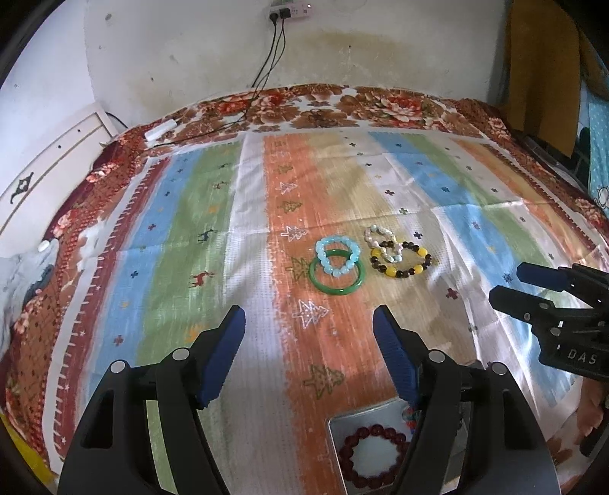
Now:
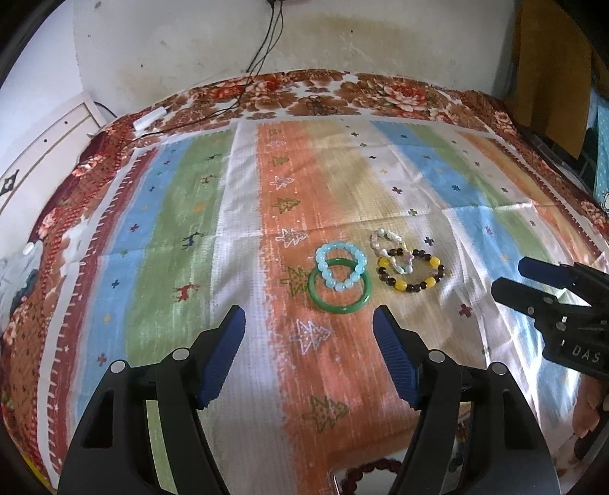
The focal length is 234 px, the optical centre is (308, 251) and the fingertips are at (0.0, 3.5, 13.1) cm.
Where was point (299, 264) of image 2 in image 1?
[301, 254]
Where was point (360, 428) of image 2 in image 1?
[355, 395]
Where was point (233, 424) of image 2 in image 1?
[240, 391]
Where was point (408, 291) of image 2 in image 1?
[398, 277]
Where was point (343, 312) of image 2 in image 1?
[340, 293]
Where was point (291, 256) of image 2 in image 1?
[294, 248]
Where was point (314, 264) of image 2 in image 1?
[314, 255]
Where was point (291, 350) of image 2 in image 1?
[294, 325]
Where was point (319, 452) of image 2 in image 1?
[318, 417]
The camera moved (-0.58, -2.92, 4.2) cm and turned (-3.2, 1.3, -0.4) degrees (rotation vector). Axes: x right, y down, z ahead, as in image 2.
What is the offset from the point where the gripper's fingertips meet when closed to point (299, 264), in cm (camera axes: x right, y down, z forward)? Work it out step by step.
In image 1: (301, 254)
Lens distortion: small
Corrected for the turn = (301, 254) rotated by (3.2, -1.3, 0.4) degrees = (296, 241)
Shift in y = 241 - 264 = -23 px
Pixels from centre = 241 - 251 = -10 px
Depth = (focal length * move down - pixels from centre * move ahead) / shift = (234 * (-2.92) - (-10) * 4.2) / (-23) = (-683.28 - (-42)) / (-23) = -641.28 / (-23) = 27.9 cm
Right of the camera = (x - centre x) * depth / focal length = (299 - 308) * 27.9 / 234 = -1.1 cm
Down from the camera = (y - centre y) * depth / focal length = (264 - 251) * 27.9 / 234 = 1.6 cm
From the fingertips = (right, down, depth) - fingertips = (-1.1, 1.6, 27.9) - (0.0, 3.5, 13.1) = (-1.1, -1.9, 14.8) cm
Is that point where the fingertips would close? no
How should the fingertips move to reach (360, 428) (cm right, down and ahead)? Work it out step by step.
In image 1: (355, 395)
Lens distortion: too large to triangulate
Depth by eye ≈ 16.5 cm
Right of the camera ≈ 4.7 cm
Down from the camera ≈ 16.1 cm
From the fingertips = (right, down, depth) - fingertips = (4.7, 16.1, 16.5) - (0.0, 3.5, 13.1) = (4.7, 12.6, 3.4) cm
Is that point where the fingertips would close? no
